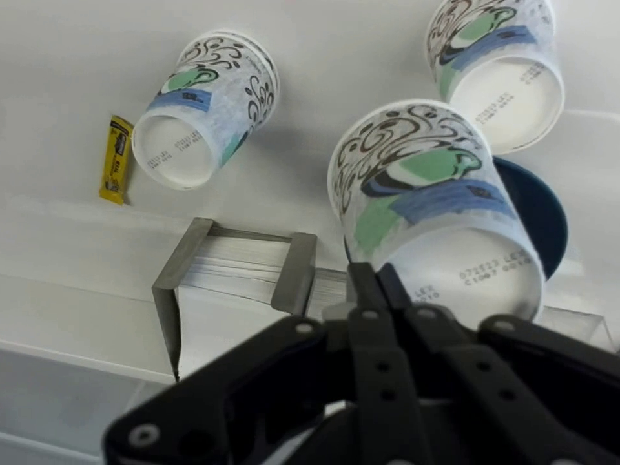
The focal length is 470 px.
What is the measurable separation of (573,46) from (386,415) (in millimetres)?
362

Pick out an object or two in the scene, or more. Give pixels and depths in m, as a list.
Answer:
- double-rimmed cup [214, 110]: 0.318 m

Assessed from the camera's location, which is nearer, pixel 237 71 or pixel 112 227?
pixel 237 71

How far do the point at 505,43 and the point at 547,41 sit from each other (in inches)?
1.35

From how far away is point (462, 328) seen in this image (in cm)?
12.6

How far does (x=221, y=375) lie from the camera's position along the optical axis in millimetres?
101

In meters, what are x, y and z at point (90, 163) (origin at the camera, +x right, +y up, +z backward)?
(-0.238, 0.075, -0.505)

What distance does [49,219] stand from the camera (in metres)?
0.576

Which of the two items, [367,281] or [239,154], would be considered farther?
[239,154]

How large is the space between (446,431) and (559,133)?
0.371 metres

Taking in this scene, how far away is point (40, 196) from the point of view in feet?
1.812

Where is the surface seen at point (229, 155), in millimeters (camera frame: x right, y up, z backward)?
(-58, 56, -339)

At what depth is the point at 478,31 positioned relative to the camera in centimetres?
28.5

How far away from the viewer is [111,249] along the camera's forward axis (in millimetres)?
593

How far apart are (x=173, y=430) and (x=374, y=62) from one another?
35.4cm

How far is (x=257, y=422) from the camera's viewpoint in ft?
0.344

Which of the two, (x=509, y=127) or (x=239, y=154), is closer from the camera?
(x=509, y=127)

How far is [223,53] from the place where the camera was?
1.170 ft
